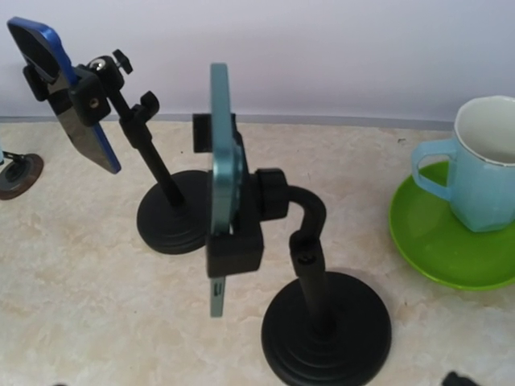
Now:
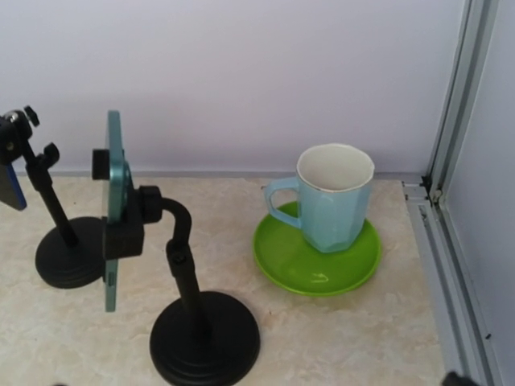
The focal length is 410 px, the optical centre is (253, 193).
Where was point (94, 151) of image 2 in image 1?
[194, 117]
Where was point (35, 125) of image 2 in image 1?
[128, 71]
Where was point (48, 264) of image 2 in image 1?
[150, 225]
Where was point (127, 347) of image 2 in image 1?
[235, 331]
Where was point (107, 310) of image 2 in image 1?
[213, 314]
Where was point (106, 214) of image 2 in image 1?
[211, 221]
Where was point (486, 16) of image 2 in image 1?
out of view
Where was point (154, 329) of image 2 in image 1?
[268, 314]
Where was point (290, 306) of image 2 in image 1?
[429, 297]
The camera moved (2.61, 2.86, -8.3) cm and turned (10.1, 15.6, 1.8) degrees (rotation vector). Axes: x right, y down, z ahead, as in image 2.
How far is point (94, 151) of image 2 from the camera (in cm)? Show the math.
In image 1: (194, 117)
Lens distortion: too large to triangulate
Estimated depth: about 28.5 cm
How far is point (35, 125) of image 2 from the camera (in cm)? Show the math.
In image 1: (128, 71)
Lens distortion: too large to triangulate
Estimated depth: about 39.2 cm
